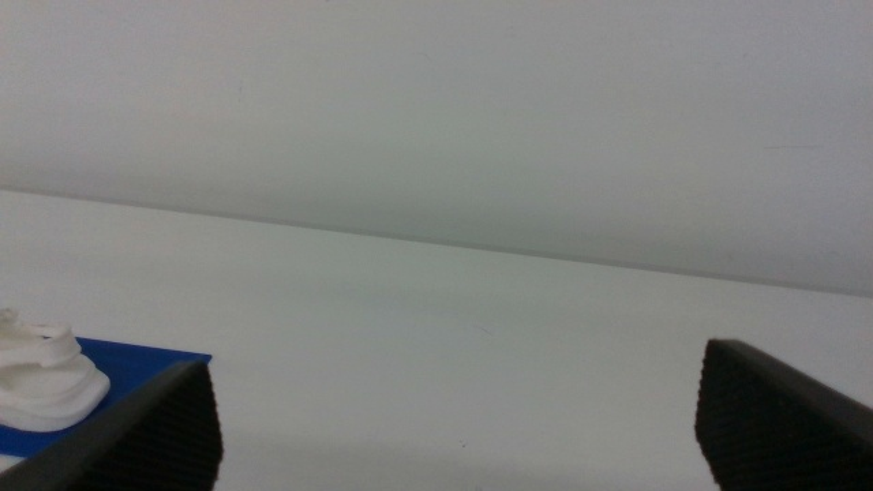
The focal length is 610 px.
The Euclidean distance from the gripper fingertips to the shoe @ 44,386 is 0.310 m.
